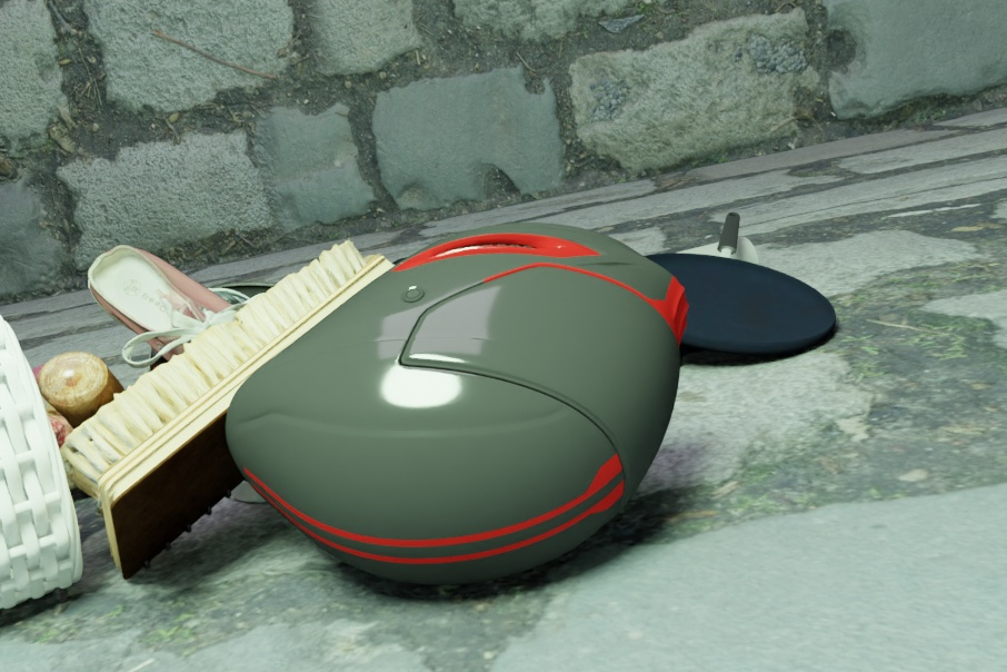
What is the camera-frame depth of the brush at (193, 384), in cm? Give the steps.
Edge pixels: (70, 482), (355, 247)
True span across the view ≈ 25.4 cm
Span in pixels = √((355 − 70)² + (482 − 247)²) = 369 px
Focal length ≈ 1020 px
Distance = focal length × true span / span in pixels = 1020 × 25.4 / 369 = 70.2 cm
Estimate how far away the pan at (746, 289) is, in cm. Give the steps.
Edge pixels: (730, 212), (805, 351)
True span across the view ≈ 15.1 cm
Span in pixels = √((805 − 730)² + (351 − 212)²) = 158 px
Distance = focal length × true span / span in pixels = 1020 × 15.1 / 158 = 97.5 cm
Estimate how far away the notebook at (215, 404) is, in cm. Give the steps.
Edge pixels: (104, 519), (390, 268)
True span across the view ≈ 24.2 cm
Span in pixels = √((390 − 104)² + (519 − 268)²) = 381 px
Distance = focal length × true span / span in pixels = 1020 × 24.2 / 381 = 64.8 cm
